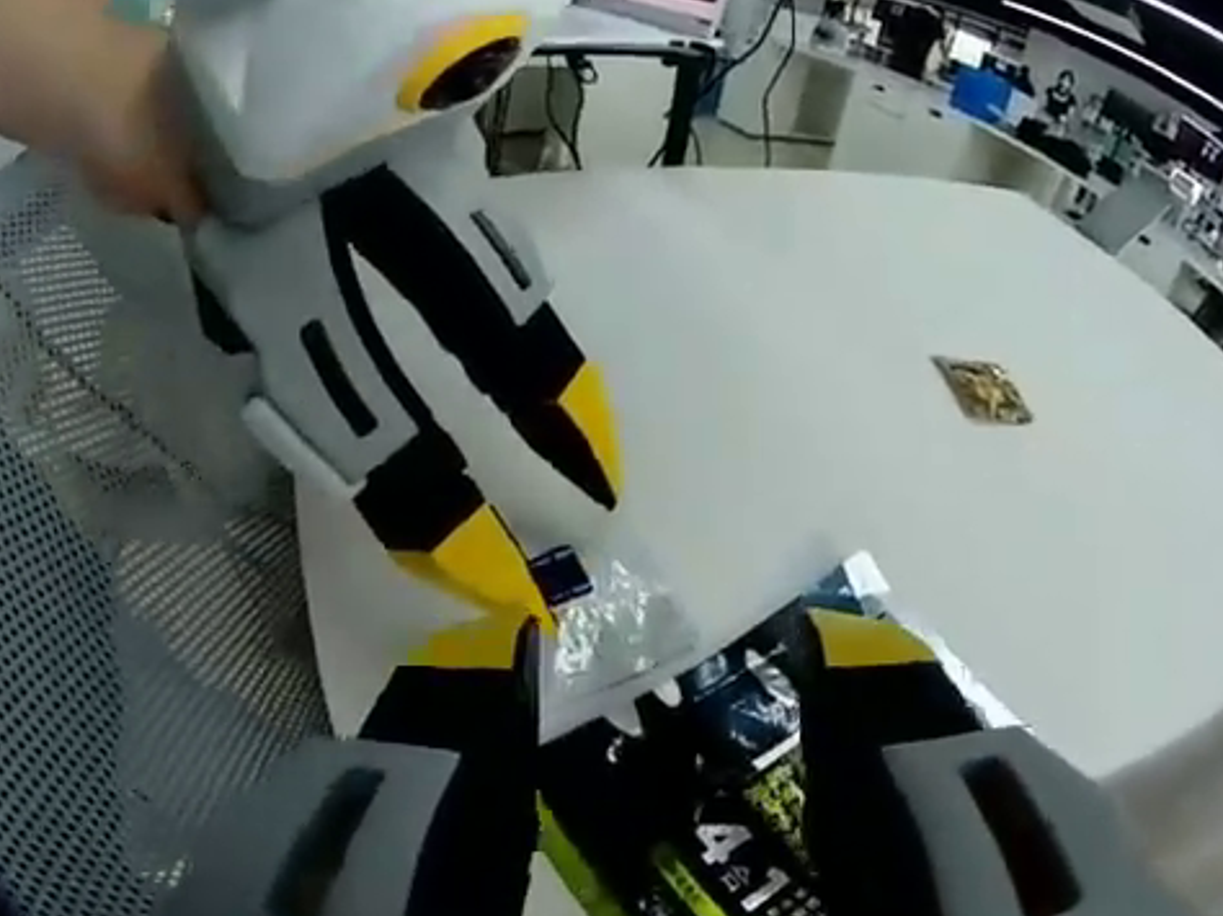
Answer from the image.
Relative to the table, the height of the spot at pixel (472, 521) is 6.8 cm.
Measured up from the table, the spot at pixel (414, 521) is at 7.3 cm.
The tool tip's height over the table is 5.8 cm.
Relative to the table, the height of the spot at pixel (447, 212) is 11.9 cm.
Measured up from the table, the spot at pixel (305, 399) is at 10.4 cm.
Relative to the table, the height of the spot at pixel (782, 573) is 0.0 cm.
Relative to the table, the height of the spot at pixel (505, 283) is 9.9 cm.
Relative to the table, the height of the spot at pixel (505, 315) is 9.2 cm.
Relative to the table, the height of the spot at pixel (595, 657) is 0.0 cm.
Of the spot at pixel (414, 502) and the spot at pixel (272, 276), the spot at pixel (414, 502) is lower.
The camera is 17.9 cm above the table.
